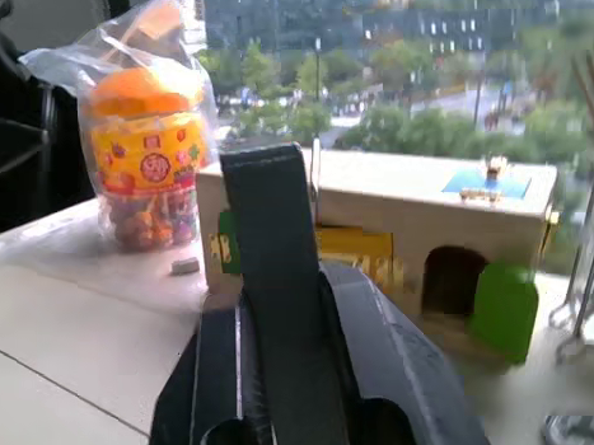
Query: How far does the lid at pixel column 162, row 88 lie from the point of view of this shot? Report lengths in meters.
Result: Depth: 0.542 meters.
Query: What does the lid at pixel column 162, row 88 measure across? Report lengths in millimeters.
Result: Somewhere near 51 millimeters.
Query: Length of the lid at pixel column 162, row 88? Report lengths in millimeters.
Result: Roughly 124 millimeters.
